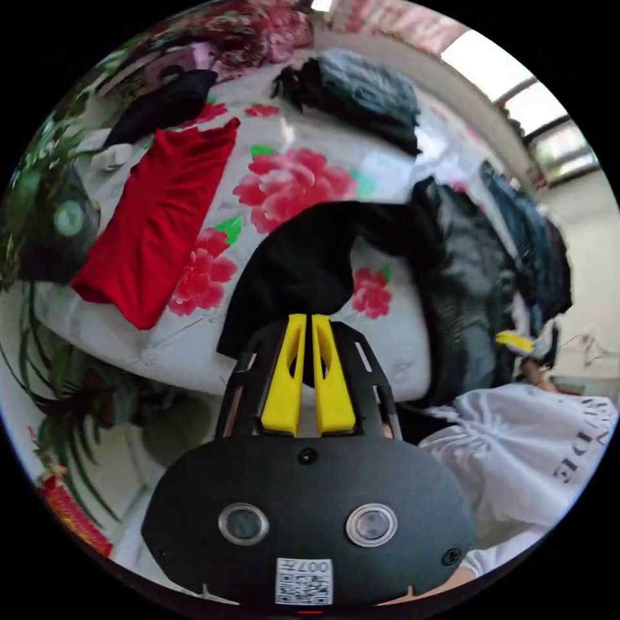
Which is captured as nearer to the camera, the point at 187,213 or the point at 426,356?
the point at 187,213

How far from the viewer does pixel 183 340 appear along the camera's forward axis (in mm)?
216

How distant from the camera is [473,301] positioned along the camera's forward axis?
33.9 cm

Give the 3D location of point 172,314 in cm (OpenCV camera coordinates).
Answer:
(-20.2, 0.0, 21.4)

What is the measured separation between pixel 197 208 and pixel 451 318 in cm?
51.1

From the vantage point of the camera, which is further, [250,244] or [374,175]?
[374,175]

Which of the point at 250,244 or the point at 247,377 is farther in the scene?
the point at 250,244

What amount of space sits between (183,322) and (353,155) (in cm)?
45.3

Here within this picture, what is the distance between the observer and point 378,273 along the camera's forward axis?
0.296 metres

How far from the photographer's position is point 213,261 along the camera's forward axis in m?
0.234

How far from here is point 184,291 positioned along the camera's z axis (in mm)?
221

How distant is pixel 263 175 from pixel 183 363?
328mm

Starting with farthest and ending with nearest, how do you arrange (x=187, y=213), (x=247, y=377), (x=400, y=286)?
1. (x=400, y=286)
2. (x=187, y=213)
3. (x=247, y=377)

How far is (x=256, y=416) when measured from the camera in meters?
0.061

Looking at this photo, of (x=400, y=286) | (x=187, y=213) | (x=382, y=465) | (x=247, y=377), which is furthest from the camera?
(x=400, y=286)

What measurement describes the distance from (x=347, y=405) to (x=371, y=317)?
235 millimetres

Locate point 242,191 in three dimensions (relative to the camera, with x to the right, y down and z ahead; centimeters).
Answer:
(-11.6, -20.3, 24.6)

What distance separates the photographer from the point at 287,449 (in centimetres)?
4.7

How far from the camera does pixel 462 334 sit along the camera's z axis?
0.333 meters

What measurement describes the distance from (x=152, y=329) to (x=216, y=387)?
131 millimetres

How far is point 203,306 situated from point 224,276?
52mm

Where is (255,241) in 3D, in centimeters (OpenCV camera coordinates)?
(-8.6, -10.9, 25.0)

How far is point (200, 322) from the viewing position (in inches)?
8.82
